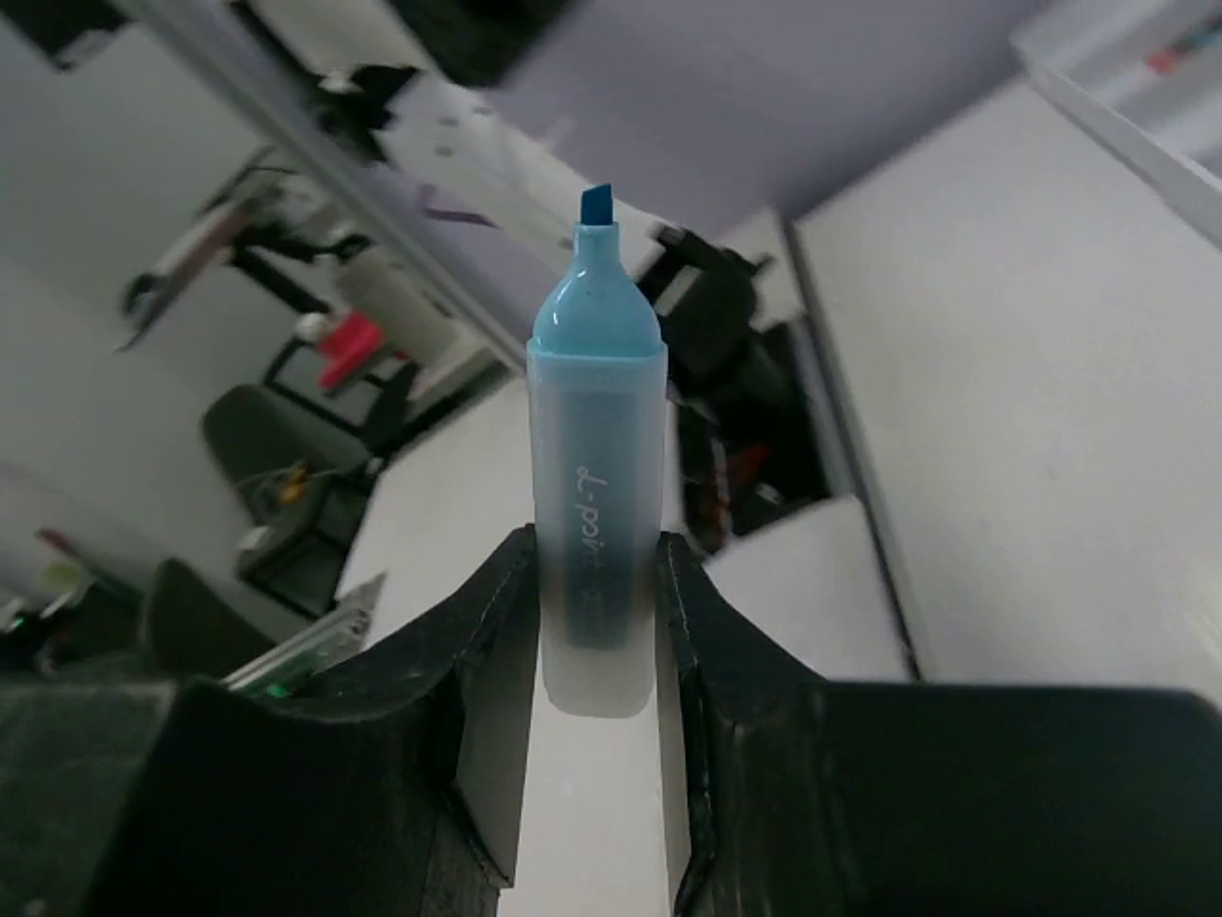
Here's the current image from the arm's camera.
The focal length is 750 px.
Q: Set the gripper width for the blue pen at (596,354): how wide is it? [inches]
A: Close to 0.9 in.
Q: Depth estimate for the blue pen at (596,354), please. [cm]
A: Close to 12.1 cm.
